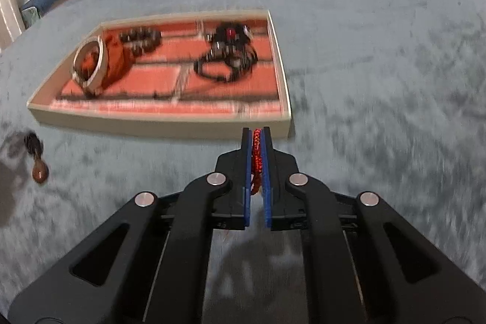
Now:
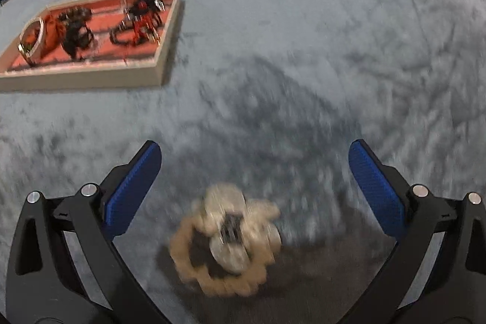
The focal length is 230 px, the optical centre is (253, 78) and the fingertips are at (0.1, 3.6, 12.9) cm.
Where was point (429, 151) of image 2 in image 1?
out of view
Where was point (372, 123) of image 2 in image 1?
[479, 164]
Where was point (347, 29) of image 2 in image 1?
[444, 67]
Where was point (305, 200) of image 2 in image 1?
[438, 244]
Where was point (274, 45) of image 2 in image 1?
[389, 87]
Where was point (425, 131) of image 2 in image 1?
out of view
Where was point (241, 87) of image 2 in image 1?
[376, 138]
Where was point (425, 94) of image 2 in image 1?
out of view
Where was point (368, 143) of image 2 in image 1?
[477, 183]
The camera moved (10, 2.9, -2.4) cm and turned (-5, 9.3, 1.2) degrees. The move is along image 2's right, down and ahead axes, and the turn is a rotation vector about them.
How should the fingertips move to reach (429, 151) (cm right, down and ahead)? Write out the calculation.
Same point in image 1: out of view, so can't triangulate
Depth by eye ≈ 17.4 cm
Right of the camera ≈ 18.1 cm
Down from the camera ≈ 7.5 cm
Offset = (right, down, depth) - fingertips = (18.1, 7.5, 17.4) - (0.1, 3.6, 12.9) = (18.0, 3.9, 4.5) cm
Would closing now pinch that exact spot? no
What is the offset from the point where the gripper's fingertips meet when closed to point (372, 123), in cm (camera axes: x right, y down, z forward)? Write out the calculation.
Same point in image 1: (479, 164)
Lens distortion: too large to triangulate
Depth by eye ≈ 21.2 cm
Right of the camera ≈ 12.4 cm
Down from the camera ≈ 4.6 cm
Offset = (right, down, depth) - fingertips = (12.4, 4.6, 21.2) - (0.1, 3.6, 12.9) = (12.3, 1.0, 8.3) cm
Would closing now pinch that exact spot? no
